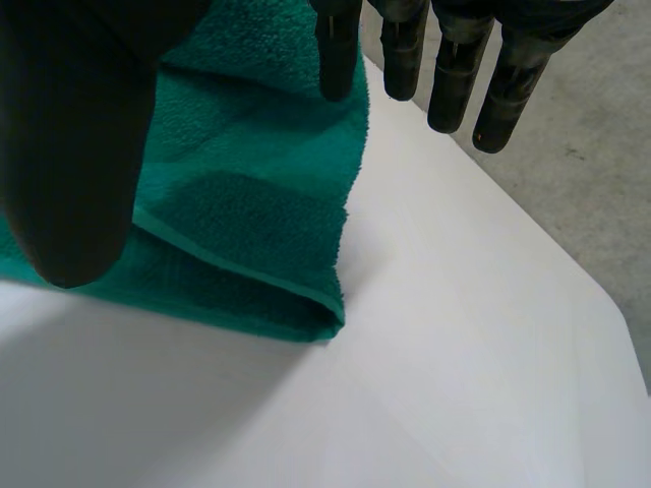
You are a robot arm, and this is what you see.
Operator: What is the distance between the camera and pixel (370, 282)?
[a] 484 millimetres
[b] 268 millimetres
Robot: b
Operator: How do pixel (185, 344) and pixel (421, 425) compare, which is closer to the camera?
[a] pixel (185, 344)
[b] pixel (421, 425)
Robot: a
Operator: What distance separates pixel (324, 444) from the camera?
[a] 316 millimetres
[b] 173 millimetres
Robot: b
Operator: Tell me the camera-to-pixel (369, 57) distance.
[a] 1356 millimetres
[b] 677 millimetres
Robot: b
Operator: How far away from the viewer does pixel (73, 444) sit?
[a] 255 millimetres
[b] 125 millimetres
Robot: b
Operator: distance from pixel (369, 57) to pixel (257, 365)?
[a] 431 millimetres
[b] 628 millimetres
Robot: b
